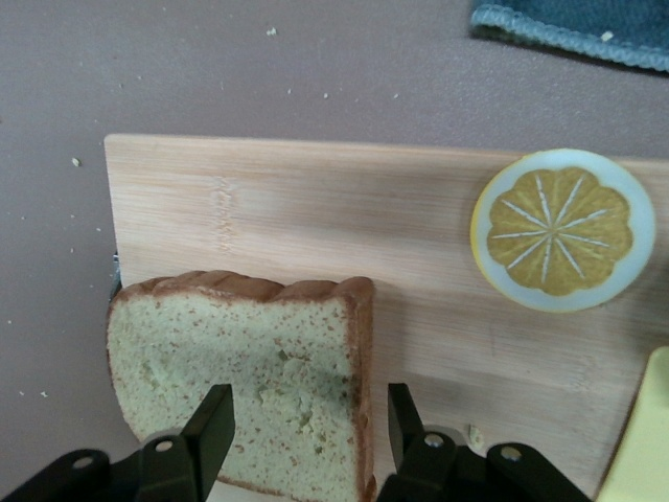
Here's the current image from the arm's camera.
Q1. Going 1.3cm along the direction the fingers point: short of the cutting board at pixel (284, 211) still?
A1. yes

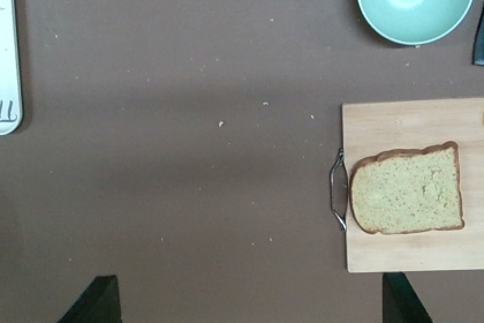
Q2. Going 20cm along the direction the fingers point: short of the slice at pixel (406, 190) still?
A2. yes

